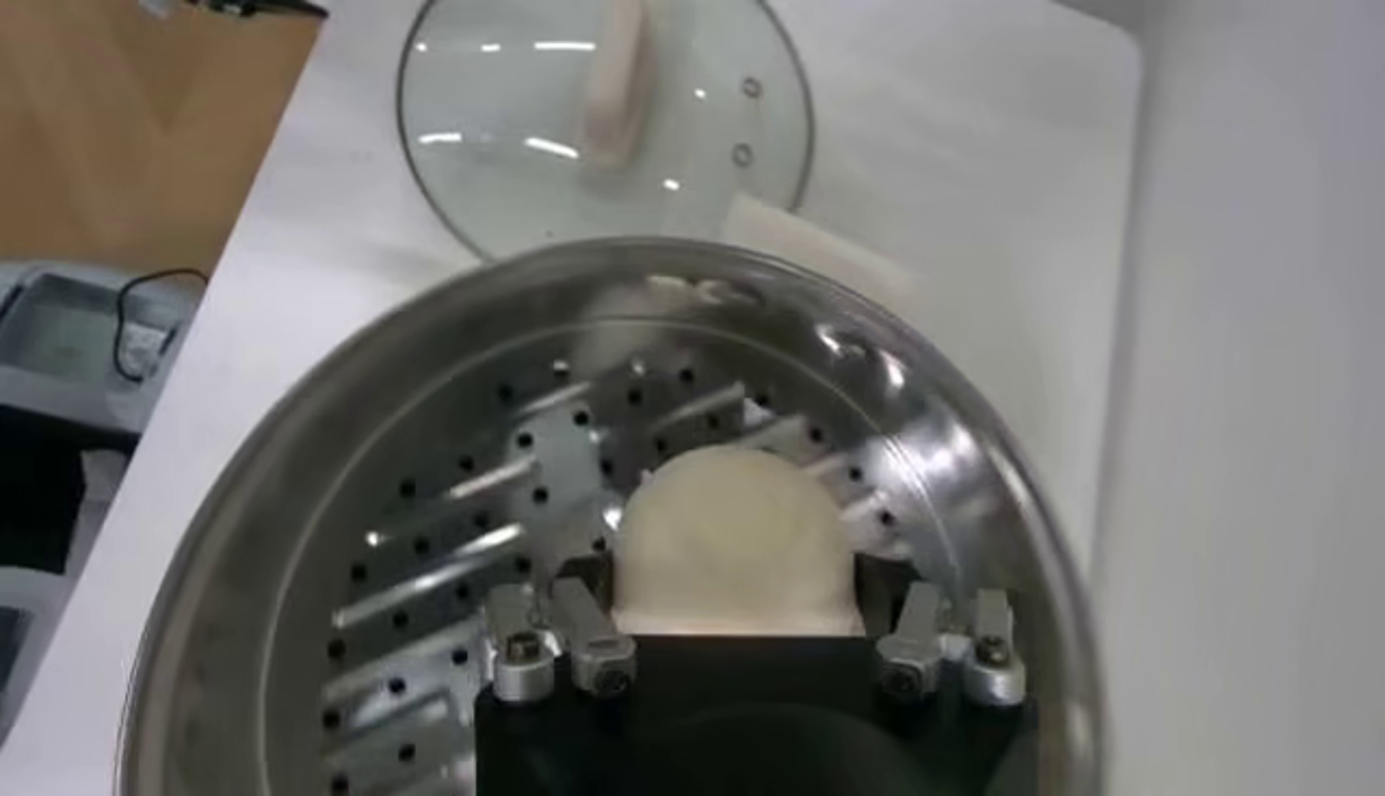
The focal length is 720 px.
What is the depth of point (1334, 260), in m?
0.390
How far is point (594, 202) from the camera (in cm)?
48.4
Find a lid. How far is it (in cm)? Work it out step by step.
Position in the image: (598, 115)
Opposite edges: (401, 128), (810, 128)
Apparent size = 810 - 401 = 409 px
True size ≈ 28.4 cm
Depth = focal length × true size / apparent size = 720 × 28.4 / 409 = 50.0 cm
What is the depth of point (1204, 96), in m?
0.527
